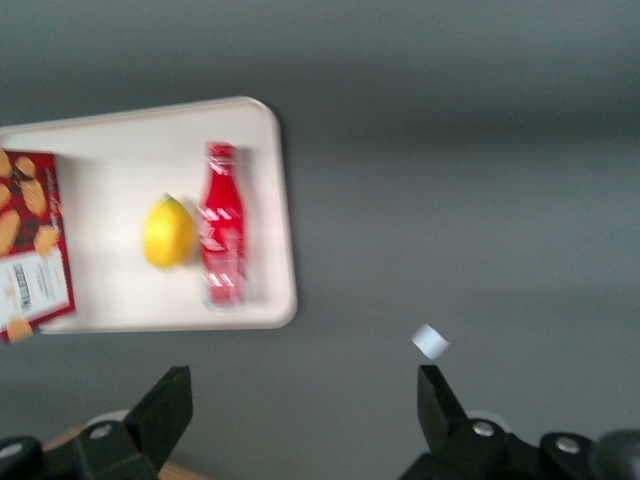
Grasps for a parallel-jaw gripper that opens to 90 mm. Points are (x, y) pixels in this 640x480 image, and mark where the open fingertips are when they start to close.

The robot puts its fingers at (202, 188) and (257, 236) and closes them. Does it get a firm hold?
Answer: Yes

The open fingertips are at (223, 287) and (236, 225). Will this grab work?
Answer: No

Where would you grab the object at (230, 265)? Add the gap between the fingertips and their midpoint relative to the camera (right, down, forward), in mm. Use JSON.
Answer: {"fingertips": [[195, 247], [265, 234]], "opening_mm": 88, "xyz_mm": [-111, 0, 451]}

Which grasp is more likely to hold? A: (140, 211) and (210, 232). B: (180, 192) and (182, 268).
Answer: B

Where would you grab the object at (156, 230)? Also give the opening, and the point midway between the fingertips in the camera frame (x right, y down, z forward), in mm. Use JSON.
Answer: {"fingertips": [[151, 201], [194, 265]], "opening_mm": 89, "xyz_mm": [-179, -8, 454]}

